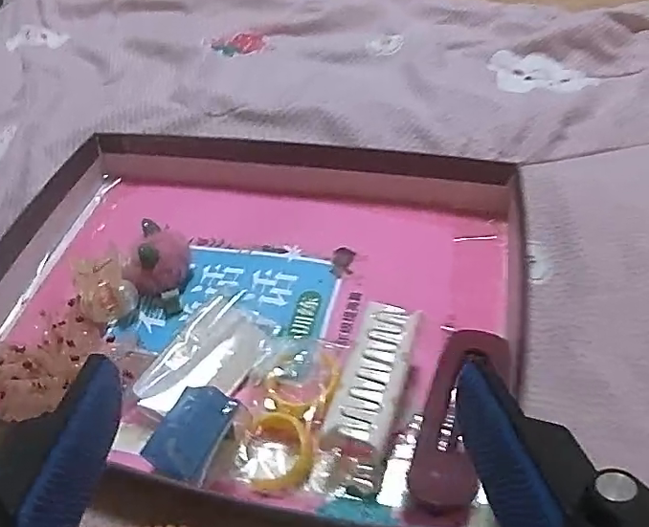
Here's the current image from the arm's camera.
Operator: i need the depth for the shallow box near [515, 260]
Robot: 31.0 cm
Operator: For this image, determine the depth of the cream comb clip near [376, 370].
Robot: 25.0 cm
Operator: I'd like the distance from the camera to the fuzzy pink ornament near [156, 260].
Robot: 31.9 cm
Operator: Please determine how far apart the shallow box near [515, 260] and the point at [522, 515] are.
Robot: 23.8 cm
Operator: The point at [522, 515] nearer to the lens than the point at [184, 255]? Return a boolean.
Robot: true
